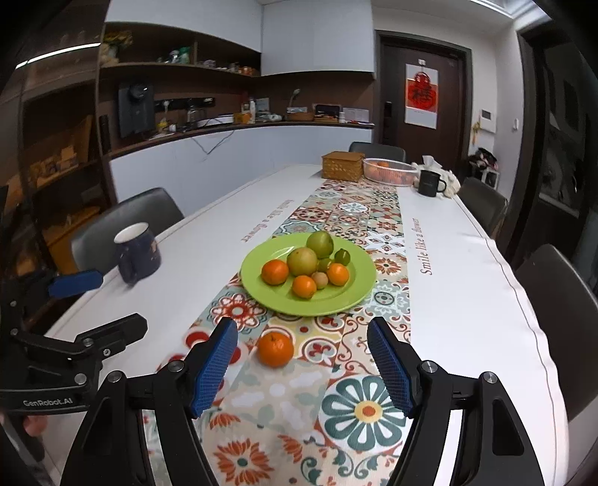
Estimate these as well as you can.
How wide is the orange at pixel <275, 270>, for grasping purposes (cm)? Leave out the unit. 4.1
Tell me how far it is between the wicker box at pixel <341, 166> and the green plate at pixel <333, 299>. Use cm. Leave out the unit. 72.3
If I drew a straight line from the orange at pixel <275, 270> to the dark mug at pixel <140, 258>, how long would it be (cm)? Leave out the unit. 26.1
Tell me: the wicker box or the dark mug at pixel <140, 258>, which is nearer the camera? dark mug
